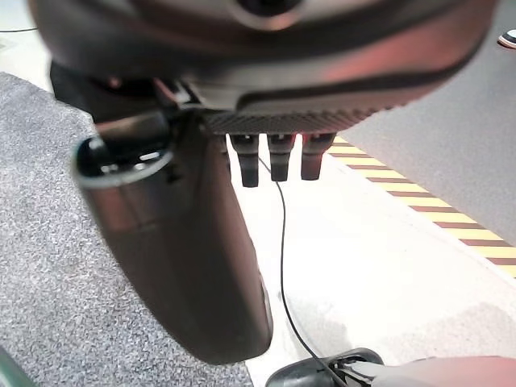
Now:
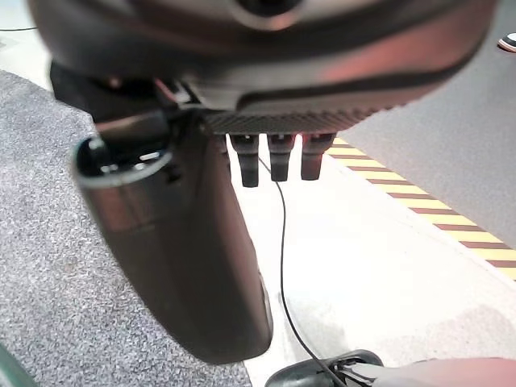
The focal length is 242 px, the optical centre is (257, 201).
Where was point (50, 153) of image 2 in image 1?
[50, 154]
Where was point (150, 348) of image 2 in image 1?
[151, 348]
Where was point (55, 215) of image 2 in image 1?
[55, 216]
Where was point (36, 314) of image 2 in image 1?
[38, 314]
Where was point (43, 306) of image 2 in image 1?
[44, 307]
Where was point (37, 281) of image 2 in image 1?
[39, 282]
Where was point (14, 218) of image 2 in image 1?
[16, 220]
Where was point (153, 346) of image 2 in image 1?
[154, 345]
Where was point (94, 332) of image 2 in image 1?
[96, 332]
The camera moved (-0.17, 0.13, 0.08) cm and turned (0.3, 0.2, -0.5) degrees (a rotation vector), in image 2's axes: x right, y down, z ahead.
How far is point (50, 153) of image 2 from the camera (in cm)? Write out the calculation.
Match in image 1: (50, 154)
Lens distortion: small
With the camera's turn undone = (50, 154) rotated by (-0.3, -0.2, 0.5) degrees = (49, 153)
Parallax in x = 49 - 50 = -1 px, too small to triangulate
Depth ~ 53.8 cm
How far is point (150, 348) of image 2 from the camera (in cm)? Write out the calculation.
Match in image 1: (151, 348)
Lens distortion: small
With the camera's turn undone = (151, 348) rotated by (-0.3, -0.2, 0.5) degrees = (148, 349)
Parallax in x = 148 - 150 = -2 px, too small to triangulate
Depth ~ 36.4 cm
